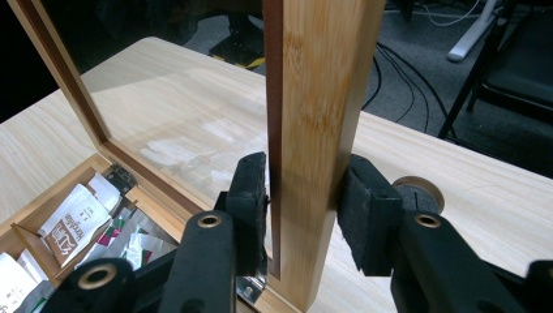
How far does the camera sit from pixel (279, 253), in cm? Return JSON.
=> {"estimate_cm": 13.3}
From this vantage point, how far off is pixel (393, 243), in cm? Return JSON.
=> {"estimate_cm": 7.5}
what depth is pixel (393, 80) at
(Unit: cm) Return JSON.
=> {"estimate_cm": 134.7}
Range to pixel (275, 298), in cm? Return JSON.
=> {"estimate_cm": 16.4}
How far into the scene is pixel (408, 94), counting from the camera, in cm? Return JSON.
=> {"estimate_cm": 127.8}
